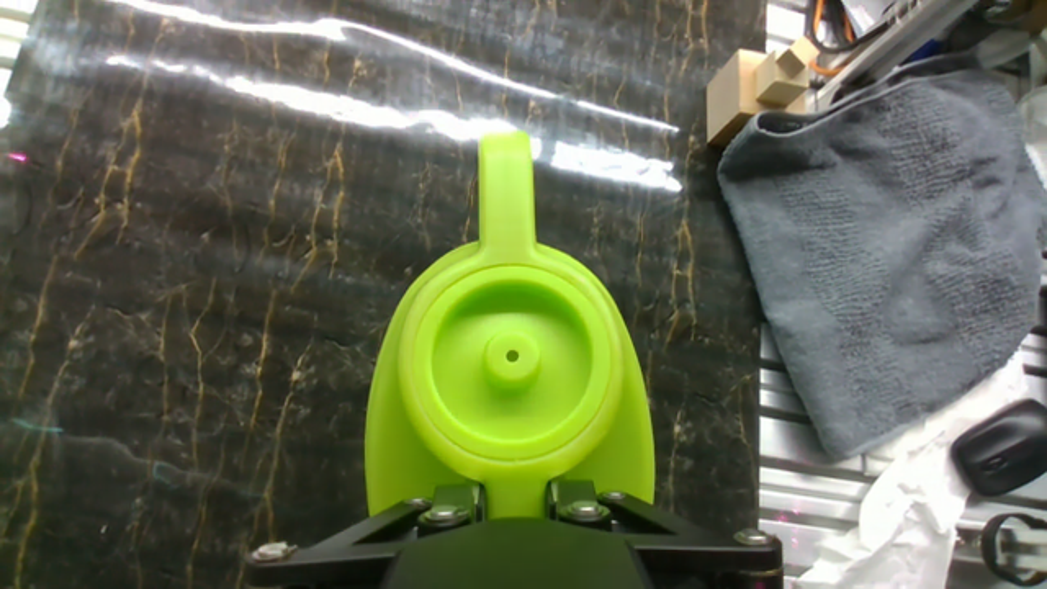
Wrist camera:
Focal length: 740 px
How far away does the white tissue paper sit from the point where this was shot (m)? 0.606 meters or so.
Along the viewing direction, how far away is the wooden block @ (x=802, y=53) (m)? 0.578 meters.
